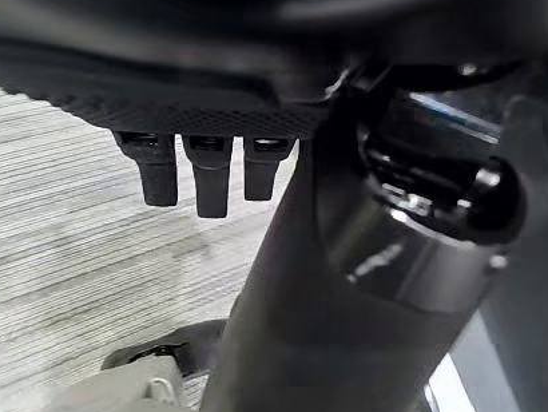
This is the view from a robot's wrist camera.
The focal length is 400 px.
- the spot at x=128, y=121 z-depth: 8 cm
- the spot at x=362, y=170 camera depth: 6 cm
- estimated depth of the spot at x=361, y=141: 6 cm
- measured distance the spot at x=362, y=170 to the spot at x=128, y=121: 5 cm
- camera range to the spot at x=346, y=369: 7 cm
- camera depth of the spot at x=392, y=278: 6 cm
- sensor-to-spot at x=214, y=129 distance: 8 cm
